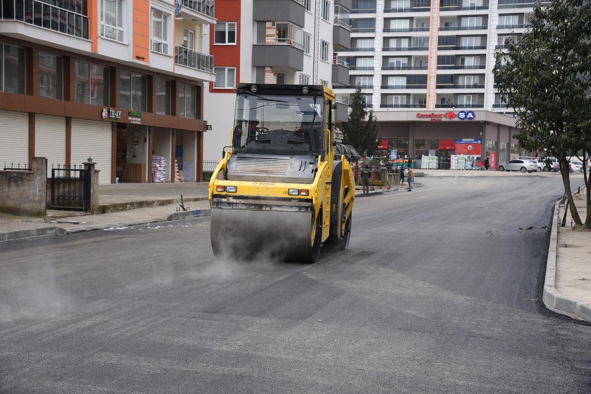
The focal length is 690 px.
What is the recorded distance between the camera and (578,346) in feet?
22.3

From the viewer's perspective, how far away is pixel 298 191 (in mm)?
10758

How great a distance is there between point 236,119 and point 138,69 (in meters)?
23.7

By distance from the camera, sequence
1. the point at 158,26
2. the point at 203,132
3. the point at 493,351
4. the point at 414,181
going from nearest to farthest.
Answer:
the point at 493,351 → the point at 158,26 → the point at 203,132 → the point at 414,181

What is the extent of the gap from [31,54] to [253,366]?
24839 mm

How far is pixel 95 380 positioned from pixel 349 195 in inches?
362

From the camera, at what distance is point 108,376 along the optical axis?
211 inches

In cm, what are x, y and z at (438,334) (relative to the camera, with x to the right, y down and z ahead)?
(146, 140, 705)

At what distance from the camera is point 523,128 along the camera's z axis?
17688 mm

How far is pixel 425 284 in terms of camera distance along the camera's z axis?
10039 mm

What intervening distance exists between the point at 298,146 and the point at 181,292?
13.1 ft

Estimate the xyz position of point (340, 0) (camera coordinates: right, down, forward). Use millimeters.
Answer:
(3488, -15362, 54125)

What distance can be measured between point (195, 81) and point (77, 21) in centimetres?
1150

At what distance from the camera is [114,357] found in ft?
19.1

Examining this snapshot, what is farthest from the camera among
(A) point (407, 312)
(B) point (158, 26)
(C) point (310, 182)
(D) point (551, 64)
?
(B) point (158, 26)

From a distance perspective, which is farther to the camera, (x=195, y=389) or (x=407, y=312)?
(x=407, y=312)

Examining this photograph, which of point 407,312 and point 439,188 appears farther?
point 439,188

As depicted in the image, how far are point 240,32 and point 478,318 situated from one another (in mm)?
38126

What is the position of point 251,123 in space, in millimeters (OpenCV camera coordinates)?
(-764, -1294, 12109)

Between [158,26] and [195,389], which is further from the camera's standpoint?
[158,26]

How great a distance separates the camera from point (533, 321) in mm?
7938

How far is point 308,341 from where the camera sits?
6.58 metres

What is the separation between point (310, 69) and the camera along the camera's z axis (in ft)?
158
